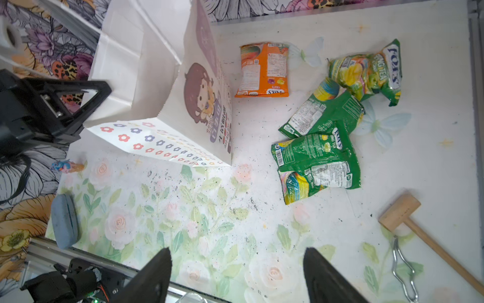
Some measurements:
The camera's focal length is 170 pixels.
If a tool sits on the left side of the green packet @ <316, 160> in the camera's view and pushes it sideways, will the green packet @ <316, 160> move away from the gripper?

Yes

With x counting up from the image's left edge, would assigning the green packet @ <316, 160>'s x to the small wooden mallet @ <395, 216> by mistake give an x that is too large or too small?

Too small

